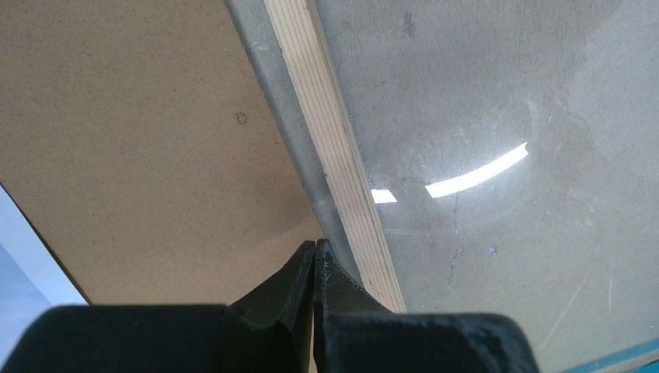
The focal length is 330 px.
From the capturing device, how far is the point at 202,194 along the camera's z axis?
0.159 m

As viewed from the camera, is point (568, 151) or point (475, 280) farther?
point (475, 280)

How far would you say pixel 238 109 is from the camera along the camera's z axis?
147mm

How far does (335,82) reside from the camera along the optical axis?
149 millimetres

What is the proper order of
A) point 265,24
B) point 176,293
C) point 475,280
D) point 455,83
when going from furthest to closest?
point 475,280 > point 176,293 > point 455,83 > point 265,24

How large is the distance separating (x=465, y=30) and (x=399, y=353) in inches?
6.14

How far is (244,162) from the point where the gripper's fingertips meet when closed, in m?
0.052

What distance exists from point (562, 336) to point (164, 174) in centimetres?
28.4

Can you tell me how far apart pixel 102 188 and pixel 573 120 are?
0.775ft

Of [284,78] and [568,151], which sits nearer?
[284,78]

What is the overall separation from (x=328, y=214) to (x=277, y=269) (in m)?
0.042

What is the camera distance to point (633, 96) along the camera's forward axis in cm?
17.4

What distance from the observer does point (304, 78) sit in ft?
0.475

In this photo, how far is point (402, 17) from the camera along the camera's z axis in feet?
0.470

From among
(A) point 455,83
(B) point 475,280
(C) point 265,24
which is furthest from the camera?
(B) point 475,280

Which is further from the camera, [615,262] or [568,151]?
[615,262]

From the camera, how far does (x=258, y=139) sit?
0.503 feet

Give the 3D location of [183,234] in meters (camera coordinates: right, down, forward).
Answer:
(-0.076, 0.022, 0.166)

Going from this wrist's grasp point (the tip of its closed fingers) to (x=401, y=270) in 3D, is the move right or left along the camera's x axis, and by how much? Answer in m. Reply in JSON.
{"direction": "right", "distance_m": 0.047}

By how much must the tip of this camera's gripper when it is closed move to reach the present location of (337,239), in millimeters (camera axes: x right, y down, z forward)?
(9, 2, 32)

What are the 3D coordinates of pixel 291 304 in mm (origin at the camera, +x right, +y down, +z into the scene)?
(-10, 27, 78)

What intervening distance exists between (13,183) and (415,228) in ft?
0.629

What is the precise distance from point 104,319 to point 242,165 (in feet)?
0.423

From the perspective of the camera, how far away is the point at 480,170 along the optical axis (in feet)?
0.582

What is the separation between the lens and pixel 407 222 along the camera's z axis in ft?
0.602

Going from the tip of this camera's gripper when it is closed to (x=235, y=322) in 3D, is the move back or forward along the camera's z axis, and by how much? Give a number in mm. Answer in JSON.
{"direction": "back", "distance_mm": 112}

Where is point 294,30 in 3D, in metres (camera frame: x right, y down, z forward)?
(-0.017, -0.065, 0.136)
